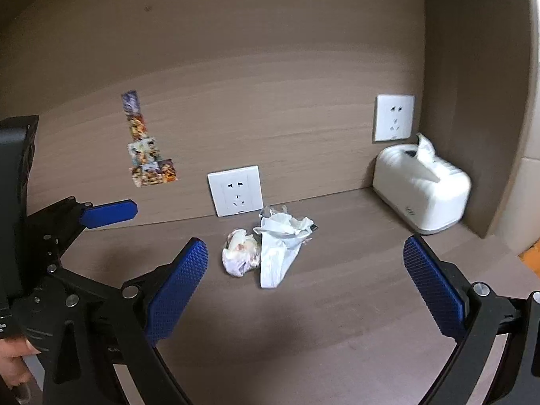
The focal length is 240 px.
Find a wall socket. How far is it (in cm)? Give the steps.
Location: (236, 190)
Edge pixels: (211, 196), (261, 187)
Span in the image = √((261 - 211)² + (196 - 187)²) = 51 px
Actual span ≈ 8.8 cm
Distance from the camera = focal length × actual span / span in the image = 240 × 8.8 / 51 = 41.4 cm
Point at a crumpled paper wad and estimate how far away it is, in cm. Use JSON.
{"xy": [240, 257], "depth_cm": 28.5}
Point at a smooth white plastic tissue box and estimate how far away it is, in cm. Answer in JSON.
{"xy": [423, 192], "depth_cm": 32.8}
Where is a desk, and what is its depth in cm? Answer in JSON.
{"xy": [346, 329], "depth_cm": 22.7}
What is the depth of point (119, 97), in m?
0.282
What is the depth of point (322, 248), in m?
0.345
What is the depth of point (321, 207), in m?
0.432
